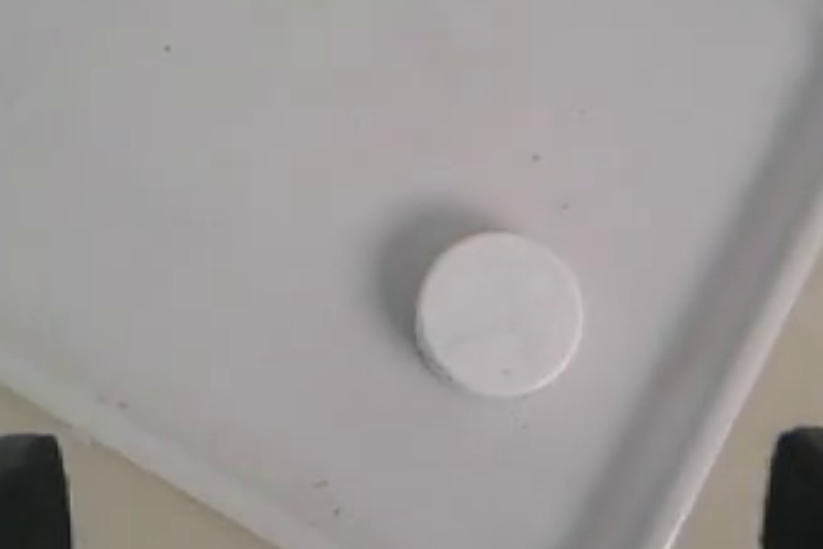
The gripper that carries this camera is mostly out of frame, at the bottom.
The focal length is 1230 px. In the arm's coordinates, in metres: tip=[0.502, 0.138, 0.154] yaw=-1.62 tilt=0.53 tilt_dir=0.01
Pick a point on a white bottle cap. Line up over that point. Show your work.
White bottle cap: at (498, 304)
Where the gripper would land: (422, 448)
Error right in the picture ≈ 0.018 m
Error up in the picture ≈ 0.034 m
Picture right, in the arm's axes = (cos(yaw), sin(yaw)) = (cos(-1.62), sin(-1.62)) = (-0.049, -0.999)
Picture up, in the arm's axes = (-sin(yaw), cos(yaw)) = (0.999, -0.049)
Move = error right * picture right + error up * picture up = 0.018 * (-0.049, -0.999) + 0.034 * (0.999, -0.049) = (0.033, -0.020) m
Target = tip + move = (0.502, 0.138) + (0.033, -0.020) = (0.535, 0.118) m
Length of the move = sqrt(0.033^2 + (-0.020)^2) = 0.039 m
Lined up already (within 0.02 m)? 0.039 >= 0.02, so no
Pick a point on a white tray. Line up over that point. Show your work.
White tray: at (196, 3)
Where the gripper would land: (422, 448)
Error right in the picture ≈ -0.060 m
Error up in the picture ≈ 0.112 m
Picture right, in the arm's axes = (cos(yaw), sin(yaw)) = (cos(-1.62), sin(-1.62)) = (-0.049, -0.999)
Picture up, in the arm's axes = (-sin(yaw), cos(yaw)) = (0.999, -0.049)
Move = error right * picture right + error up * picture up = -0.060 * (-0.049, -0.999) + 0.112 * (0.999, -0.049) = (0.115, 0.054) m
Target = tip + move = (0.502, 0.138) + (0.115, 0.054) = (0.617, 0.192) m
Length of the move = sqrt(0.115^2 + 0.054^2) = 0.127 m
Lined up already (within 0.02 m)? 0.127 >= 0.02, so no
